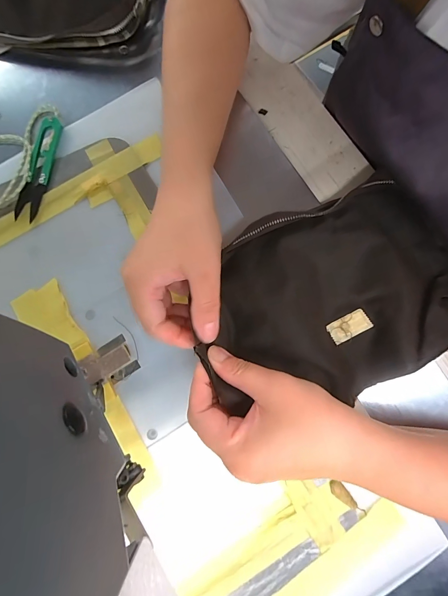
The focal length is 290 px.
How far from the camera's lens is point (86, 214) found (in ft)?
0.914

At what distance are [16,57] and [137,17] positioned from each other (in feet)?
0.481

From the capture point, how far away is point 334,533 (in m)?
0.243

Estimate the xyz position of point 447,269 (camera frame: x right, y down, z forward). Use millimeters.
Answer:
(202, -27, 257)

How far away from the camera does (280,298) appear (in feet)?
0.752

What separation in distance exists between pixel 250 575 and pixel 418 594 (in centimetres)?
12.7

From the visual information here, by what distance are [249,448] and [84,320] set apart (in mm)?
181

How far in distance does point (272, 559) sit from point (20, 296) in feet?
0.987

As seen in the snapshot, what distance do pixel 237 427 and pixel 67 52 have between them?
0.408 m

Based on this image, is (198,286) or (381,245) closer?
(198,286)

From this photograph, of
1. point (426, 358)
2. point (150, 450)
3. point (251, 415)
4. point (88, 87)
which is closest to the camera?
point (251, 415)

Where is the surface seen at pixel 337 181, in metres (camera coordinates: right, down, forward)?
(0.114, -0.118, 0.278)

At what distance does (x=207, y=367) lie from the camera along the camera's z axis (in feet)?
0.704

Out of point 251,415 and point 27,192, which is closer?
point 251,415

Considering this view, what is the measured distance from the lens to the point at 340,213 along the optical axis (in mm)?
254

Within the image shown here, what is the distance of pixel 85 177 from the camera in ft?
0.919

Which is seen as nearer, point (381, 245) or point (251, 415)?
point (251, 415)

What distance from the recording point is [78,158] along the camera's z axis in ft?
0.928

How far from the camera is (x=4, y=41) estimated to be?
0.293 meters

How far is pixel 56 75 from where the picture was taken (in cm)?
30.0

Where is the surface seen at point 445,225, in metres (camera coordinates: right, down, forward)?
(0.166, -0.055, 0.210)

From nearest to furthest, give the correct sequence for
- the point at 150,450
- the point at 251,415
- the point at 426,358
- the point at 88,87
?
1. the point at 251,415
2. the point at 426,358
3. the point at 150,450
4. the point at 88,87

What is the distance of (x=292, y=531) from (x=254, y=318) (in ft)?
0.552
